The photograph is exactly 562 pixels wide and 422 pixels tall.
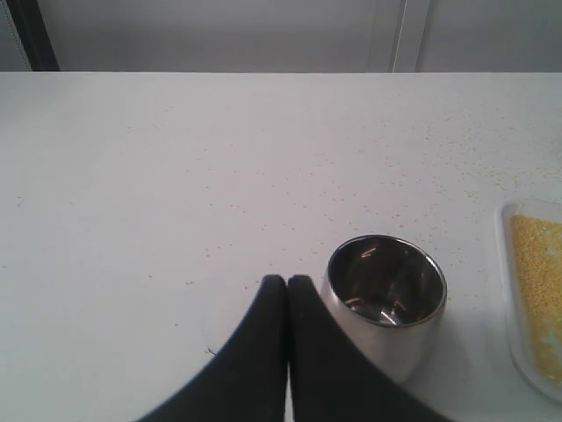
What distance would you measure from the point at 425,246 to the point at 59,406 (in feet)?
0.939

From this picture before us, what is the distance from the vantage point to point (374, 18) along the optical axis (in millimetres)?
938

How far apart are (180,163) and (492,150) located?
34.5 centimetres

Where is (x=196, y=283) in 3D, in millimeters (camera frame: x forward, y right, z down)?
(329, -63, 70)

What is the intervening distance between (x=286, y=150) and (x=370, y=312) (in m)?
0.232

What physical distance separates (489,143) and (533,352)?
0.912 ft

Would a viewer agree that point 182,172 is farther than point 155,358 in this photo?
Yes

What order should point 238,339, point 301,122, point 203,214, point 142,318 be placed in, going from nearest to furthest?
point 238,339 → point 142,318 → point 203,214 → point 301,122

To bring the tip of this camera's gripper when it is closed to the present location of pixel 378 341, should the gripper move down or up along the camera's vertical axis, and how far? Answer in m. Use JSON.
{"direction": "down", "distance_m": 0.047}

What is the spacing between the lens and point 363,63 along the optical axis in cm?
99.7

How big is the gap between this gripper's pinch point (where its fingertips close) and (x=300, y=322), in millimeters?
30

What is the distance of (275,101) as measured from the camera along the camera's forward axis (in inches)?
22.88

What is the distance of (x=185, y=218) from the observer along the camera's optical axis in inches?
15.31

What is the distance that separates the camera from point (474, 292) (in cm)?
32.8

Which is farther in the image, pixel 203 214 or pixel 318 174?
pixel 318 174

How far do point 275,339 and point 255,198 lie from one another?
1.087ft

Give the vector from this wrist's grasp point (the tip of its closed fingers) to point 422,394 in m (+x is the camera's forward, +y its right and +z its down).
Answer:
(0.146, 0.086, 0.091)

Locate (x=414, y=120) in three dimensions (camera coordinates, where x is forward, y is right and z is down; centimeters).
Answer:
(54.2, 16.8, -8.8)

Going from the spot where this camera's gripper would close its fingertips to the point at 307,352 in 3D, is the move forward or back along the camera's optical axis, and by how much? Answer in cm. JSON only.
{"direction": "back", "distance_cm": 4.1}

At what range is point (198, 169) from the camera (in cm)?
45.1

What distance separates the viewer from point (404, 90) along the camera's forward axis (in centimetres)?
61.5

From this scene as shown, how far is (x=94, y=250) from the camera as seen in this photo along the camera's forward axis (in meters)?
0.355

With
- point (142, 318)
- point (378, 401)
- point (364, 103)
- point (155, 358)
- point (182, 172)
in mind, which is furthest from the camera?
point (364, 103)

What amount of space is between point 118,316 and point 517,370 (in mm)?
268

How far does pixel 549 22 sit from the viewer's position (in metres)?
0.949

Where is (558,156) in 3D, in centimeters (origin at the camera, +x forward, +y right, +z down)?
(48.0, 30.6, -3.8)

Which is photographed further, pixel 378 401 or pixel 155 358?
pixel 155 358
